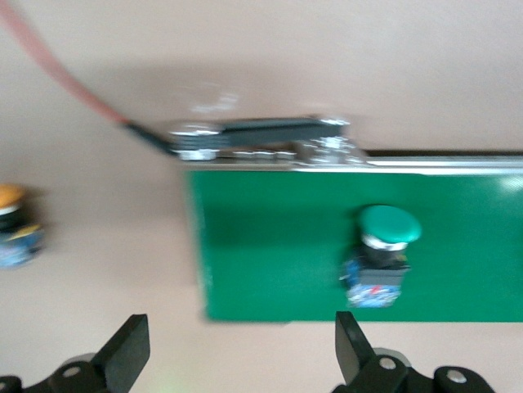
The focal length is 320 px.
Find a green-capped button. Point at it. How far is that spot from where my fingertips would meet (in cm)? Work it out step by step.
Where the fingertips would meet: at (244, 320), depth ≈ 16.4 cm
Green-capped button: at (387, 223), depth ≈ 22.9 cm
Forward = object depth - fingertip depth = 22.9 - 16.4 = 6.5 cm
Right of the fingertips ≈ 10.0 cm
Down from the fingertips ≈ -4.6 cm
Straight-line distance = √(forward² + right² + down²) = √(6.5² + 10.0² + (-4.6)²) = 12.8 cm
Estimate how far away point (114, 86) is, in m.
0.261
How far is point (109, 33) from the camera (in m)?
0.243
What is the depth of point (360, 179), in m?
0.224
